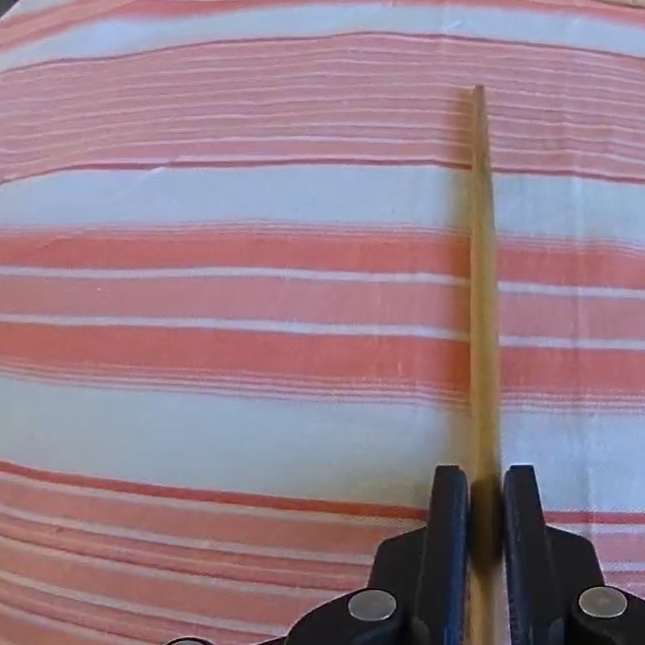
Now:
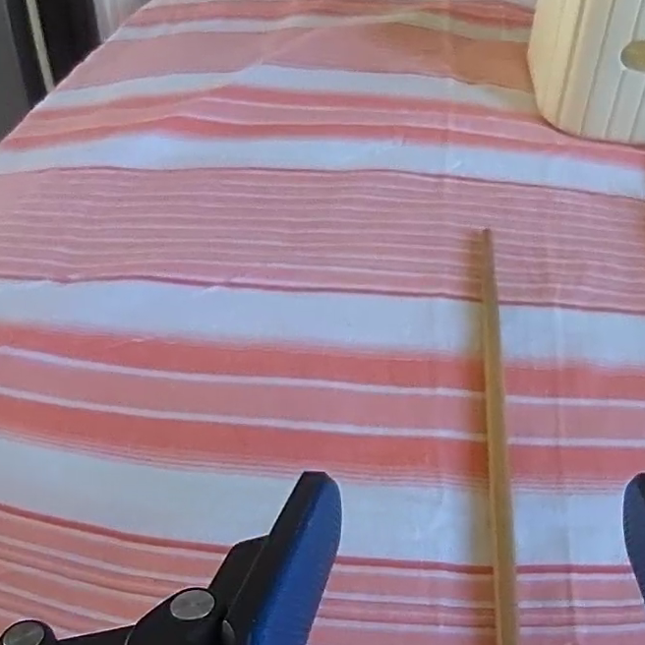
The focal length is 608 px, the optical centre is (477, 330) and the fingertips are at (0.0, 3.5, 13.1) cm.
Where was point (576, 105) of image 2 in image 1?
out of view
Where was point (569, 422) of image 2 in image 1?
[592, 318]
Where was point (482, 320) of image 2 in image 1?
[471, 189]
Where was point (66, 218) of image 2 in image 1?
[13, 117]
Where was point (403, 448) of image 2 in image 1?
[370, 353]
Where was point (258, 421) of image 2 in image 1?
[193, 323]
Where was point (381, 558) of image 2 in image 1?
[329, 502]
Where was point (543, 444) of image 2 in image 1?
[556, 347]
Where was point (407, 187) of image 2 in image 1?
[395, 49]
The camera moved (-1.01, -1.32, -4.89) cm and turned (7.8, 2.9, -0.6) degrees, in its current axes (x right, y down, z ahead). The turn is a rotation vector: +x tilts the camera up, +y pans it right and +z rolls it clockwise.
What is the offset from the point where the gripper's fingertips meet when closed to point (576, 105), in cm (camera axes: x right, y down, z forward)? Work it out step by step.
Same point in image 1: out of view, so can't triangulate
Depth ≈ 32.0 cm
Right of the camera ≈ 5.5 cm
Down from the camera ≈ -12.5 cm
From the fingertips = (right, down, depth) − fingertips = (5.5, -12.5, 32.0) − (0.0, 3.5, 13.1) = (5.5, -16.0, 18.9) cm
Would the fingertips close on that exact spot? no
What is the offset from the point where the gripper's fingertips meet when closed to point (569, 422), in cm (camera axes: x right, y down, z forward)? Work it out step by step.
Same point in image 1: (592, 318)
Lens distortion: too large to triangulate
Depth ≈ 20.5 cm
Right of the camera = (x − centre x) × depth ÷ focal length = (569 − 477) × 20.5 ÷ 608 = 3.1 cm
Down from the camera = (y − centre y) × depth ÷ focal length = (422 − 330) × 20.5 ÷ 608 = 3.1 cm
From the fingertips = (right, down, depth) − fingertips = (3.1, 3.1, 20.5) − (0.0, 3.5, 13.1) = (3.1, -0.4, 7.4) cm
Would the fingertips close on that exact spot? no
